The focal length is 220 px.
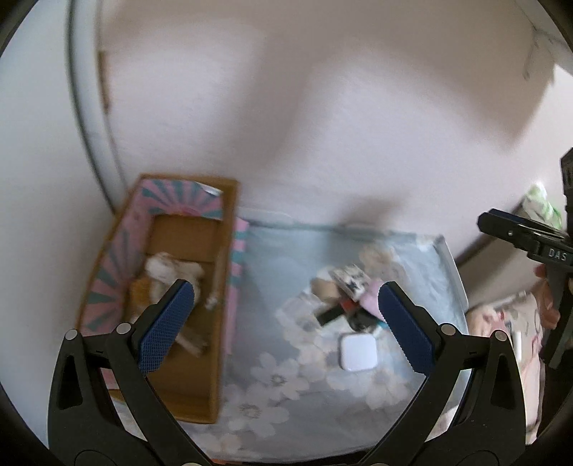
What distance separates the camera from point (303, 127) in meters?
0.276

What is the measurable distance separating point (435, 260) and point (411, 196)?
20.9cm

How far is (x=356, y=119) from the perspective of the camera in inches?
10.34

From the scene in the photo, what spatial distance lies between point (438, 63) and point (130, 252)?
0.522 meters

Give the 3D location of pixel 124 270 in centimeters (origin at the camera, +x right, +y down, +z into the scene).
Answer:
(-24.4, 7.2, 26.4)

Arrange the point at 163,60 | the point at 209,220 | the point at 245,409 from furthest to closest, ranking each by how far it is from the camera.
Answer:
the point at 209,220 → the point at 245,409 → the point at 163,60

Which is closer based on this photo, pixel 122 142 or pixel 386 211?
pixel 122 142

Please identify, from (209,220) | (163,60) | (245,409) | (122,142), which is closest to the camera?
(163,60)

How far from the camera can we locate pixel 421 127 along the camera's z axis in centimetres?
25.9

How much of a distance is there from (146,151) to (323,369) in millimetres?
438

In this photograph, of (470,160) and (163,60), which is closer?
(163,60)

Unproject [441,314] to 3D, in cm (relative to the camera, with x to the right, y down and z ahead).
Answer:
(33.5, 19.8, 35.8)

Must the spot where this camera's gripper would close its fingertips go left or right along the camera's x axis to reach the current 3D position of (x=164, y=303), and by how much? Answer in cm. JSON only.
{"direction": "left", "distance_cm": 5.2}

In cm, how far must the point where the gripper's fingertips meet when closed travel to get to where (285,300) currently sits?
22.9

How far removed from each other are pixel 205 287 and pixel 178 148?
0.218 metres

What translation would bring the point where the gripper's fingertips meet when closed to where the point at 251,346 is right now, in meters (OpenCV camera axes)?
(-0.050, 0.148, 0.156)

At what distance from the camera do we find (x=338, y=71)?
213mm

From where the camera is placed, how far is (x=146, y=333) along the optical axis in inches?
2.44

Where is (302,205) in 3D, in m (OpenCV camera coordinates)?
(0.030, -0.030, 0.384)

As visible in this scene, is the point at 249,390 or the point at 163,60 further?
the point at 249,390

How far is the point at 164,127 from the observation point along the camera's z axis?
0.865 ft

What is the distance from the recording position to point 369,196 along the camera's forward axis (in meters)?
0.369

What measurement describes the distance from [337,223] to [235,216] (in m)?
0.210

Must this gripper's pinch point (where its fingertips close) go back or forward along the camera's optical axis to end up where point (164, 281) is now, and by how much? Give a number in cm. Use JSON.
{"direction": "forward", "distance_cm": 10.7}

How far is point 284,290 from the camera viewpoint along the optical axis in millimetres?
351

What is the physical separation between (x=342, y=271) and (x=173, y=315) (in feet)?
1.070

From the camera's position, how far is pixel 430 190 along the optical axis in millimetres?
352
